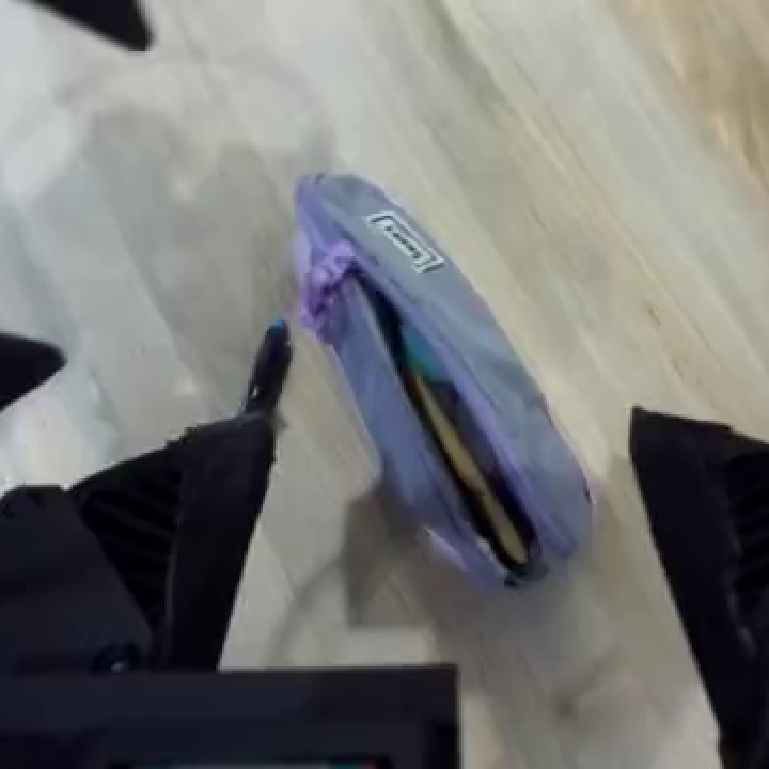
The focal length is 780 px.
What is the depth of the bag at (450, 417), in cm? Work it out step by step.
True span ~ 21.7 cm
Edge pixels: (326, 176), (534, 578)
Span in the image = sqrt((534 - 326)**2 + (578 - 176)**2) = 453 px
Depth = focal length * true span / span in the image = 780 * 21.7 / 453 = 37.4 cm
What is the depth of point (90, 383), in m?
0.435
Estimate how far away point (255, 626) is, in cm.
40.9
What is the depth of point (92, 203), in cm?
45.1
